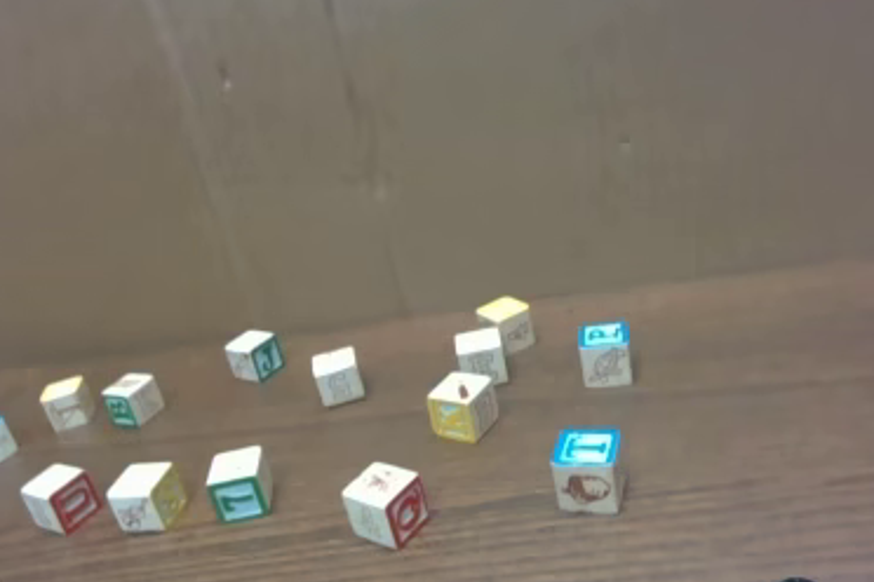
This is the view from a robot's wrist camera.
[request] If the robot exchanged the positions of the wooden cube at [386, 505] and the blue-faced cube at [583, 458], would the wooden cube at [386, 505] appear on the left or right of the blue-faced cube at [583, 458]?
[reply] right
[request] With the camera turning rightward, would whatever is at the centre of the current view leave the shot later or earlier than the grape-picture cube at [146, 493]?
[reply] later
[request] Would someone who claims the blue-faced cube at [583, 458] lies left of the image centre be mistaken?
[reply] yes
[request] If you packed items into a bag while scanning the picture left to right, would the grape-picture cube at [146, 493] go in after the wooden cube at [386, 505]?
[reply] no
